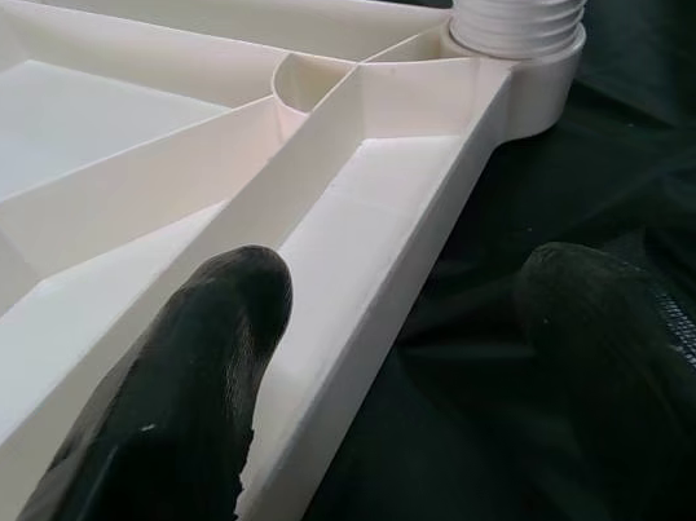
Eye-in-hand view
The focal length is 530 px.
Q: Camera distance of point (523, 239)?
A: 193 mm
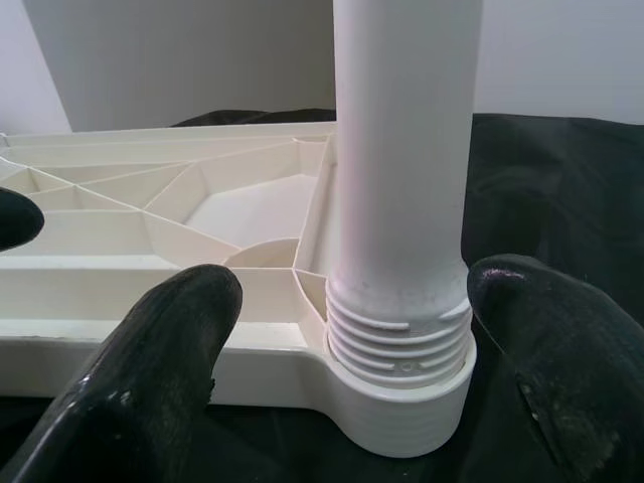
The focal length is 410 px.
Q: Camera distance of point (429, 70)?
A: 95 mm
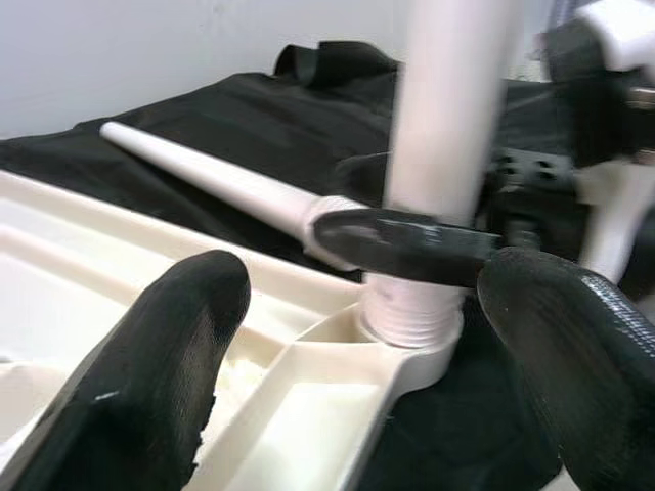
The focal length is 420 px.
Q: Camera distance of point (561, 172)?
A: 167 mm
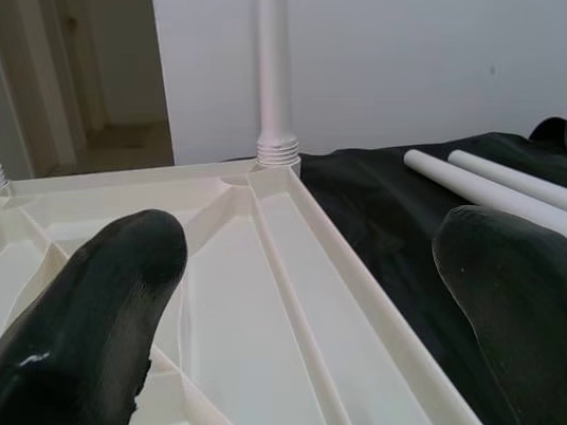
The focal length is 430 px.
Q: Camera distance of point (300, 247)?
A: 359 mm
